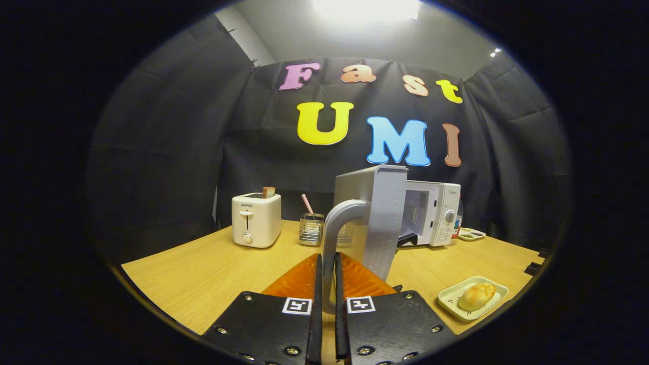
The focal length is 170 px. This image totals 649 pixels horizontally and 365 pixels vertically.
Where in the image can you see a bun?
(477, 295)

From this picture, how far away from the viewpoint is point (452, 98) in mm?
757

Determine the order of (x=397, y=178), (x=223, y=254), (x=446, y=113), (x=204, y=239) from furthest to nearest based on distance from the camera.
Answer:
1. (x=446, y=113)
2. (x=204, y=239)
3. (x=223, y=254)
4. (x=397, y=178)

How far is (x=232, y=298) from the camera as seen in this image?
18.6cm

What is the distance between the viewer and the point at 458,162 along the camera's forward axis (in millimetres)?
758

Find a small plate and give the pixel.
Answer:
(448, 299)

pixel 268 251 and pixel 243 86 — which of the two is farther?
pixel 243 86

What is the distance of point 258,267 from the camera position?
12.59 inches

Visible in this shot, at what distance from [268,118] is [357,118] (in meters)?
0.501

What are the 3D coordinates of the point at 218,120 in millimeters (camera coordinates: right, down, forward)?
(-645, -462, 735)

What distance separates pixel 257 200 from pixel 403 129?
0.800 metres

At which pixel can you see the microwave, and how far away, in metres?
(434,212), 0.454 metres

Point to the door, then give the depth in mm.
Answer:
(377,217), 131 mm

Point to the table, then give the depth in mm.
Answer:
[203,274], 228 mm

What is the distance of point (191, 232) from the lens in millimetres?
622

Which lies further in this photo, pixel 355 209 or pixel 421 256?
pixel 421 256

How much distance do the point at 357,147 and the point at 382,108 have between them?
321 mm

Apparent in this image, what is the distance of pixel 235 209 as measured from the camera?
0.400 metres

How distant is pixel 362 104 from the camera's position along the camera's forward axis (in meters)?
0.811

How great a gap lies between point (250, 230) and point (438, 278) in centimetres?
50.8

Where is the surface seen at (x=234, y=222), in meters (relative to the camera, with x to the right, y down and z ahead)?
(-0.265, 0.108, 0.404)

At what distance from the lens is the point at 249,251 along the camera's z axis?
397 mm
